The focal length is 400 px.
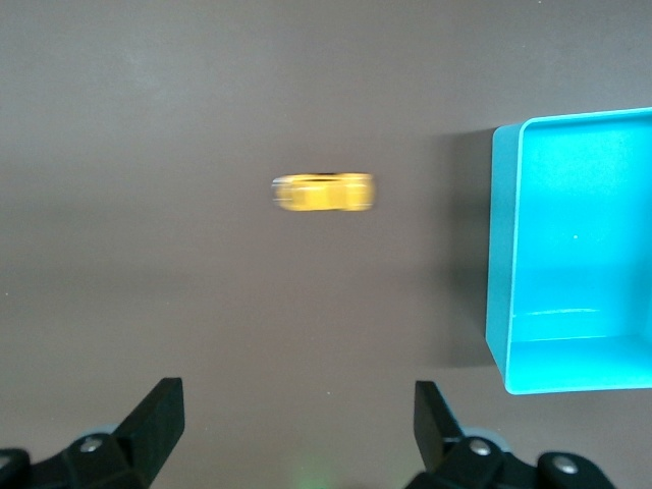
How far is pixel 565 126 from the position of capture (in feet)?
1.565

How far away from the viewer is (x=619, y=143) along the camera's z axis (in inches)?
18.86

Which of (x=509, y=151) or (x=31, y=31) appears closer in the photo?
(x=509, y=151)

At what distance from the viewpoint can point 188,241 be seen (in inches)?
21.16

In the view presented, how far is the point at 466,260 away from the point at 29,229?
0.602 meters

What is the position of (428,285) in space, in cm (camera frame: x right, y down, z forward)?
(13.7, 5.5, 54.3)

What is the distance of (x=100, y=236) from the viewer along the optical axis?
54.0 centimetres

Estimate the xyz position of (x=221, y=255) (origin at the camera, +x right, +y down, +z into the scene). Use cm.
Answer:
(-14.7, 1.2, 54.1)

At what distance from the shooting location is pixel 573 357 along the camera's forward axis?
516 millimetres

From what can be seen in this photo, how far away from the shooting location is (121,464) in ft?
0.324

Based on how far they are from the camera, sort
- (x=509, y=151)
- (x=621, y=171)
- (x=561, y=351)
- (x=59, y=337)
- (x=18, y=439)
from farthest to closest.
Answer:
1. (x=18, y=439)
2. (x=59, y=337)
3. (x=561, y=351)
4. (x=621, y=171)
5. (x=509, y=151)

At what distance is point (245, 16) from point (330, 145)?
0.580ft

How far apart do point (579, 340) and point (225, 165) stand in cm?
54.1

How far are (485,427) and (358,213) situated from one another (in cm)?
39.4

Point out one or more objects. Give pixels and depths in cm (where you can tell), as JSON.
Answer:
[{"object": "yellow beetle car", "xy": [323, 193]}, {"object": "teal bin", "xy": [501, 256], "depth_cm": 47.3}]

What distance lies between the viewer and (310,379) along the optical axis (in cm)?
59.3

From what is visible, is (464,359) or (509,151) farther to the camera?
(464,359)

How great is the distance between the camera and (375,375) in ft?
1.926
